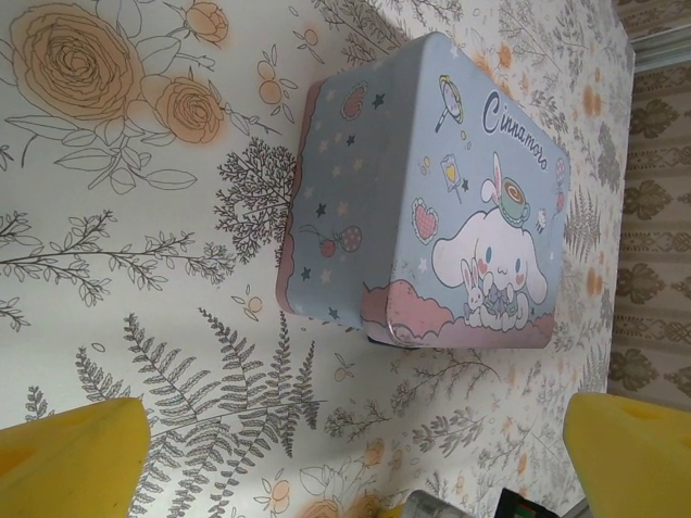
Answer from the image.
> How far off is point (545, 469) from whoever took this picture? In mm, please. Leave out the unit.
485
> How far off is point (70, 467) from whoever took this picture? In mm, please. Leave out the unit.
71
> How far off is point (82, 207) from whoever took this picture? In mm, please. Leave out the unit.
151
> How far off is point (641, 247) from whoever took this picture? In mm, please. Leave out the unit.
692
